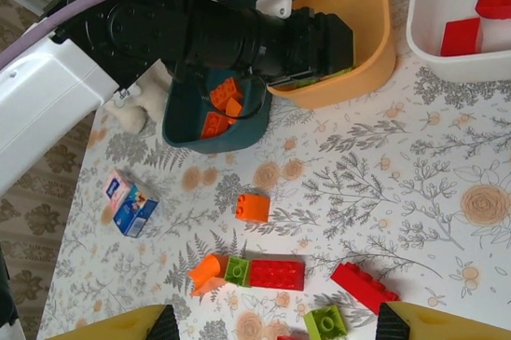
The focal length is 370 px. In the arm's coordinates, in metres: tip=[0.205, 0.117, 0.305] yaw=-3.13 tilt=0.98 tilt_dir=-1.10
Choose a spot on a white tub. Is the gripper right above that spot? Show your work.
White tub: pixel (495, 61)
Where the gripper would land: (461, 327)
Offset right in the image ≈ 0.081 m
Offset up in the image ≈ 0.214 m
Image right, in the arm's axes = (cos(yaw), sin(yaw)) = (cos(-3.13), sin(-3.13)) = (-1.000, -0.012)
Image up, in the arm's axes = (-sin(yaw), cos(yaw)) = (0.012, -1.000)
Move = offset right × image right + offset up × image up = 0.081 × (-1.000, -0.012) + 0.214 × (0.012, -1.000) = (-0.078, -0.215) m
New position = tip + move = (0.205, 0.117) + (-0.078, -0.215) = (0.127, -0.098) m
Distance to move = √((-0.078)² + (-0.215)²) = 0.229 m
Lined up (within 0.02 m)? 0.229 ≥ 0.02, so no
